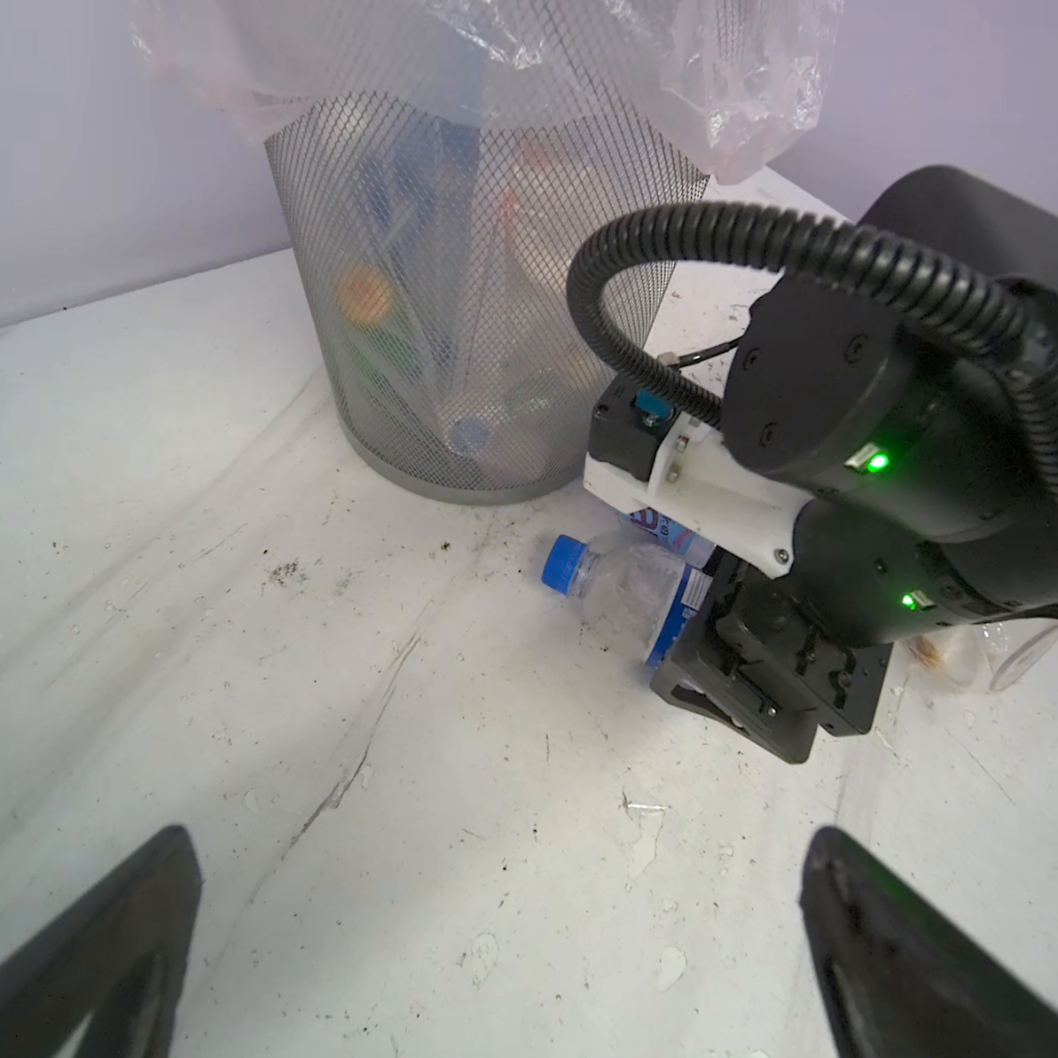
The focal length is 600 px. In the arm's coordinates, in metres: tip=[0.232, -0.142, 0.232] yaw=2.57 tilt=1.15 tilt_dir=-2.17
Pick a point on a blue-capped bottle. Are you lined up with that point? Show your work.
Blue-capped bottle: at (637, 589)
Where the gripper would land if lowered straight down: (464, 982)
Error right in the image ≈ 0.092 m
Error up in the image ≈ 0.171 m
Image right, in the arm's axes = (cos(yaw), sin(yaw)) = (cos(2.57), sin(2.57)) = (-0.841, 0.541)
Image up, in the arm's axes = (-sin(yaw), cos(yaw)) = (-0.541, -0.841)
Move = error right × image right + error up × image up = 0.092 × (-0.841, 0.541) + 0.171 × (-0.541, -0.841) = (-0.170, -0.094) m
Target = tip + move = (0.232, -0.142) + (-0.170, -0.094) = (0.062, -0.236) m
Distance to move = √((-0.170)² + (-0.094)²) = 0.194 m
Lined up (within 0.02 m)? 0.194 ≥ 0.02, so no
